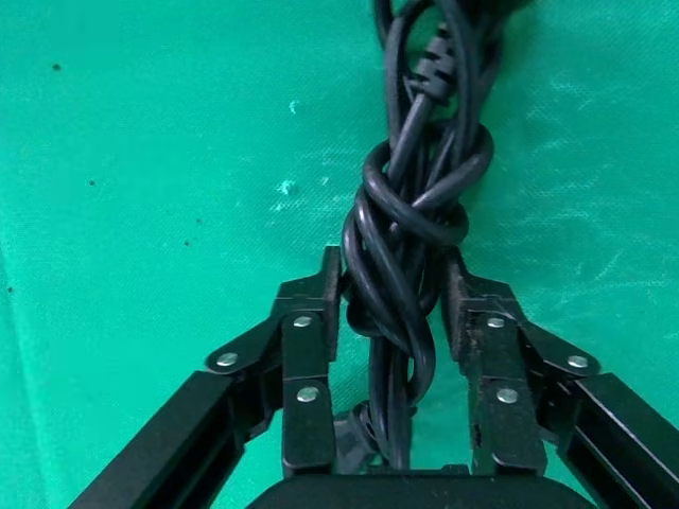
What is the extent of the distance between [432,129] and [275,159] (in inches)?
2.68

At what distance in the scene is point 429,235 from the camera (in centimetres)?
13.9

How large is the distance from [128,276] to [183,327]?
33 millimetres

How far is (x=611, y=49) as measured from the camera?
0.149 metres

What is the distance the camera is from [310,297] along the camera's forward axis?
0.449ft

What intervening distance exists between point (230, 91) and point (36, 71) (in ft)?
0.294

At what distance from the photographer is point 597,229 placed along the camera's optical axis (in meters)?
0.160

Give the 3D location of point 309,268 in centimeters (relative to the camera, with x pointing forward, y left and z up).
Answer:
(19.0, 1.2, -0.6)

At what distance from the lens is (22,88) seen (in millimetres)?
207

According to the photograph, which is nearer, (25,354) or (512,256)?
(512,256)

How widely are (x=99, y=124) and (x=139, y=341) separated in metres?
0.097

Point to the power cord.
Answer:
(414, 212)

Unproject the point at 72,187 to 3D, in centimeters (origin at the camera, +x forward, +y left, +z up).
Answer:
(21.0, 11.8, 3.0)

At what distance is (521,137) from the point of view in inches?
6.32

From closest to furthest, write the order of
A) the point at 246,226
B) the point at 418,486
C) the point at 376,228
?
the point at 418,486, the point at 376,228, the point at 246,226

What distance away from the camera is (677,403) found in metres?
0.163

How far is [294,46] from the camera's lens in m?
0.175

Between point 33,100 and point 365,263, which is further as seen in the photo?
point 33,100
